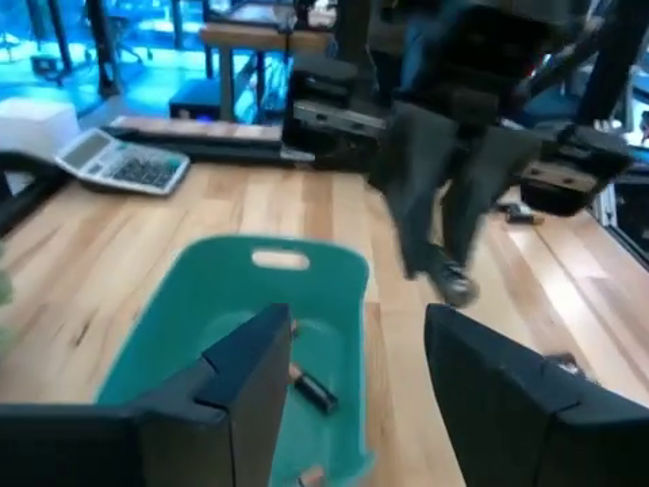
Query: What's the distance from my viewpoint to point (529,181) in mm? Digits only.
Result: 265
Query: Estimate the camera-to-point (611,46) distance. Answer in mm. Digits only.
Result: 585
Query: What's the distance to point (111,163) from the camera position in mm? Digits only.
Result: 587
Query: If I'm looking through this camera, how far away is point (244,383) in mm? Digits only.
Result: 64
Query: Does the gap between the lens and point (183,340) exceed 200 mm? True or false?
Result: True
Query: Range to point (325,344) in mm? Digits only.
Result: 366
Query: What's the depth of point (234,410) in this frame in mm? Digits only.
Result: 59
